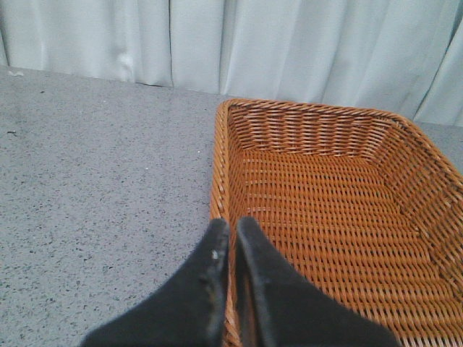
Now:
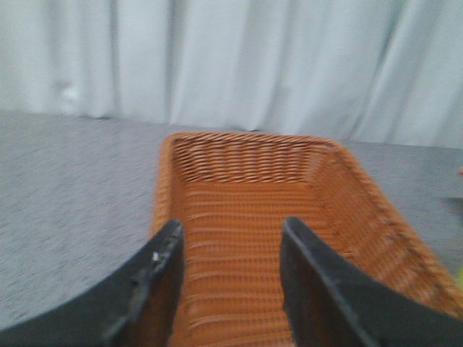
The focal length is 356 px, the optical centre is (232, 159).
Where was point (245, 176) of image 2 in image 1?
[302, 147]
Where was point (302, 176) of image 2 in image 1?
[362, 151]
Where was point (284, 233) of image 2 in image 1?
on the gripper
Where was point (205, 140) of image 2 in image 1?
[261, 108]
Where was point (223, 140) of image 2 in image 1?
[280, 109]
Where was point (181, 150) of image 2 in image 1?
[236, 117]
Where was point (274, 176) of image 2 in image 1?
[332, 149]
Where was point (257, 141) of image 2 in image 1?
[316, 111]
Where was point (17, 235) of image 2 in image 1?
[79, 187]
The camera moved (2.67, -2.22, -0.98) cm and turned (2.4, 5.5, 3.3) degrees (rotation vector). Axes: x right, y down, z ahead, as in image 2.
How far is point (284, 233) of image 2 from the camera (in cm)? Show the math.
Match in image 1: it moves with the camera, so can't triangulate
Depth ≈ 10.4 cm
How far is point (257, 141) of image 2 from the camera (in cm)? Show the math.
Match in image 1: (316, 111)
Lens distortion: small
Corrected for the turn = (316, 111) rotated by (-2.4, -5.5, -3.3) degrees = (278, 123)
Parallax in x = 278 − 257 = 21 px
Pixels from centre = 278 − 232 = 46 px
Depth = (focal length × move right − pixels from centre × move ahead) ÷ parallax = (356 × 2.67 − 46 × (-0.98)) ÷ 21 = (950.52 − (-45.08)) ÷ 21 = 995.6 ÷ 21 = 47.4 cm
